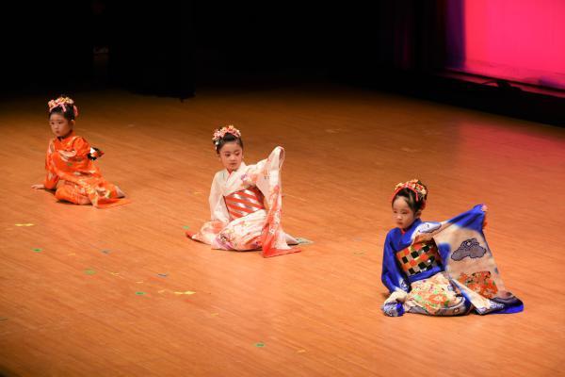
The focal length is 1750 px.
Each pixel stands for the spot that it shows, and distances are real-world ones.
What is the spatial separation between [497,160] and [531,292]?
15.3ft

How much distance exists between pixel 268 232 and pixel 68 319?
1655mm

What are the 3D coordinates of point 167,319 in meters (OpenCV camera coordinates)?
(-0.51, 0.58, 7.74)

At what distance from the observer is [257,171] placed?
9.26m

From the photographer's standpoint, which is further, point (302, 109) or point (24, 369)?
point (302, 109)

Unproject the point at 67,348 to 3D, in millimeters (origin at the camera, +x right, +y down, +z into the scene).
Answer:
(-889, 659, 7229)

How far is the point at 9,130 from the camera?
13.9 m

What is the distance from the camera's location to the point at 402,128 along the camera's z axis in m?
14.8

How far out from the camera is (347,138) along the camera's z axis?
46.1 feet

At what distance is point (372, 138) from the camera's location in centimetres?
1410

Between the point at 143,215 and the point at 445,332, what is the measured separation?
10.4ft

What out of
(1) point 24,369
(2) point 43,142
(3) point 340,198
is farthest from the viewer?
(2) point 43,142

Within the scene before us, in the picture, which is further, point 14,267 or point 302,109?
point 302,109

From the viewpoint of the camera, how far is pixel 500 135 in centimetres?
1446

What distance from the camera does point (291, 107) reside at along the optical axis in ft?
52.4

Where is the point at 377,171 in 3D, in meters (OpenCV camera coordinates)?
(0.67, -0.12, 12.32)

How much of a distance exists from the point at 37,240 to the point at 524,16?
23.0 ft

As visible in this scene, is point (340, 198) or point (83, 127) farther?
point (83, 127)

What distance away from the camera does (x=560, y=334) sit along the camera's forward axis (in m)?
7.53

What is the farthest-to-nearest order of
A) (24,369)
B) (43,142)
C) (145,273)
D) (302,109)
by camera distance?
(302,109)
(43,142)
(145,273)
(24,369)

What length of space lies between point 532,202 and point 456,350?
407 cm

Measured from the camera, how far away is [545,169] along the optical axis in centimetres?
1263

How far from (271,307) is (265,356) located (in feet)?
2.90
